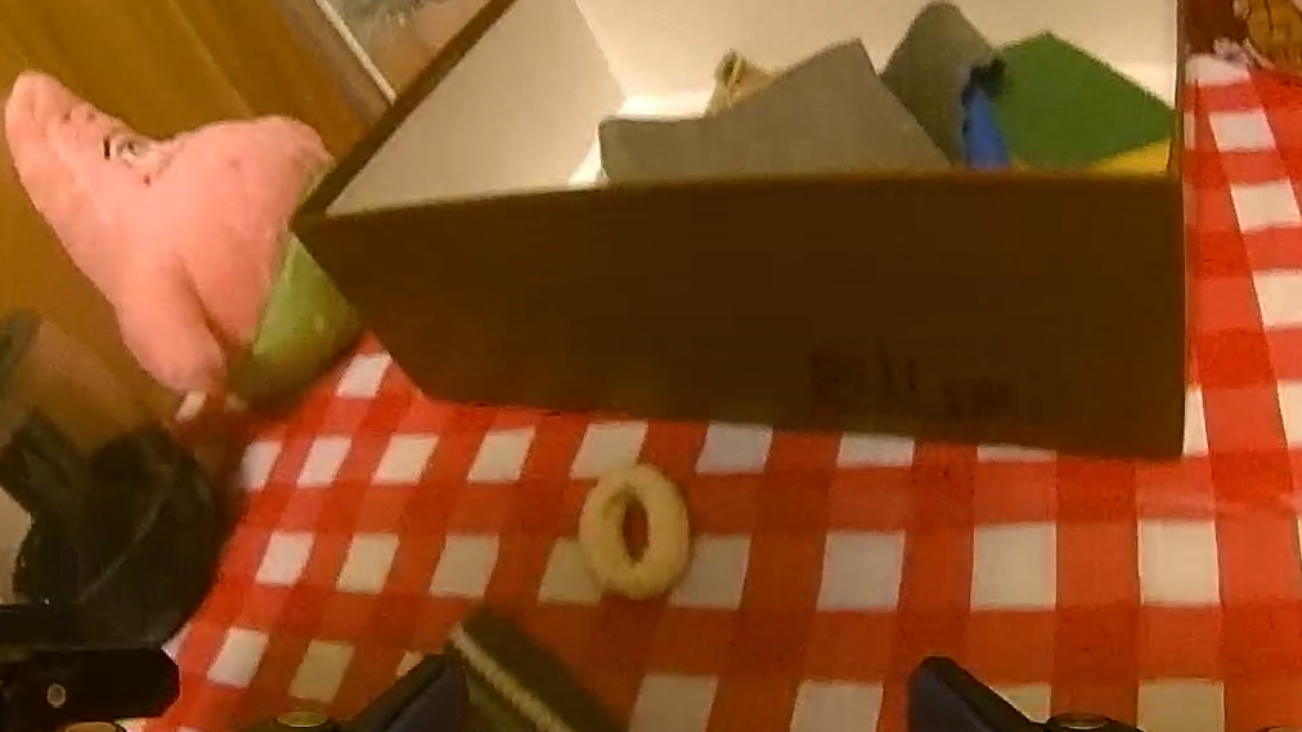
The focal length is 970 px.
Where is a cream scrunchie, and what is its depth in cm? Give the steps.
Position in the image: (601, 531)
Endpoints: (634, 466), (634, 597)
Size in pixels = 597 - 466 = 131 px
True size ≈ 4.9 cm
Distance from the camera = focal length · true size / size in pixels = 970 · 4.9 / 131 = 36.3 cm
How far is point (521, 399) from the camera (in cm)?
41.9
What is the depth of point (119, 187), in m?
0.437
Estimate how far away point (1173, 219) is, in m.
0.212
